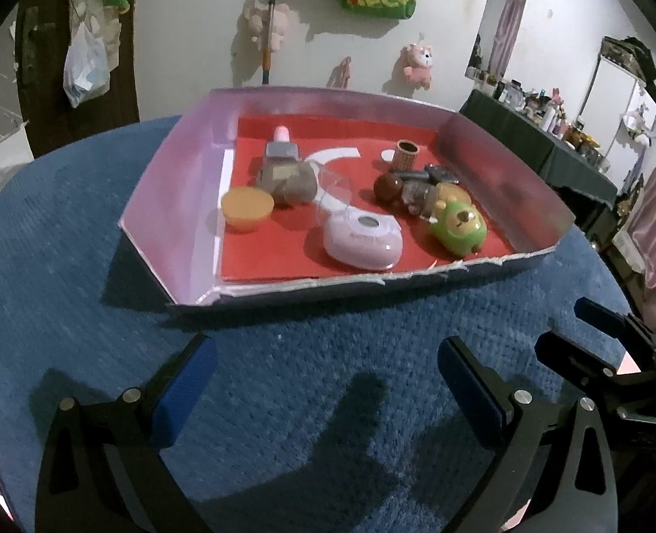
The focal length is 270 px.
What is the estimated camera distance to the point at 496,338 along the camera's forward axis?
0.16 metres

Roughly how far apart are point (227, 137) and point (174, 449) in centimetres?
29.1

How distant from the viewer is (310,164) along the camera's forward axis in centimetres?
22.0

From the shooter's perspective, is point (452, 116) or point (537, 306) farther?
point (452, 116)

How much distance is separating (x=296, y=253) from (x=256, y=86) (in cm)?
19.4

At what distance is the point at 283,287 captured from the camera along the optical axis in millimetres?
111

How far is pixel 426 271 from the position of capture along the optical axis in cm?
13.0

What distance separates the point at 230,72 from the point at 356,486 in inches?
56.29

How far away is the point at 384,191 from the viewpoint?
8.70 inches

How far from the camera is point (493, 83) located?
1.06m

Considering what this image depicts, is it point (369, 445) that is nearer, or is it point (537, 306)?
point (369, 445)

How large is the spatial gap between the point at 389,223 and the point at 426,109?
222 millimetres

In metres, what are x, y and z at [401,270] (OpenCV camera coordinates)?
(0.051, 0.003, 0.181)

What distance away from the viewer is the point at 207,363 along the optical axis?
0.10 metres

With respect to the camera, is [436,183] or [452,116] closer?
[436,183]

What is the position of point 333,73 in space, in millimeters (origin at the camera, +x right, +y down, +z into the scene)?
(28, -940, 1067)

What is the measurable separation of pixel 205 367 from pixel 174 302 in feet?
0.15

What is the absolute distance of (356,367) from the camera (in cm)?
13.4

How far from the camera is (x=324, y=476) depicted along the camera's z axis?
3.75 inches

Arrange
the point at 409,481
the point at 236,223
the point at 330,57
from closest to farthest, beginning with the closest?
the point at 409,481
the point at 236,223
the point at 330,57

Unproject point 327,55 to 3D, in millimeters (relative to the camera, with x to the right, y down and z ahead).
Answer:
(1, -996, 985)

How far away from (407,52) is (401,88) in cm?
21.8

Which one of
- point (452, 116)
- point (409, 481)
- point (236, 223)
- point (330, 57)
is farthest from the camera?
point (330, 57)
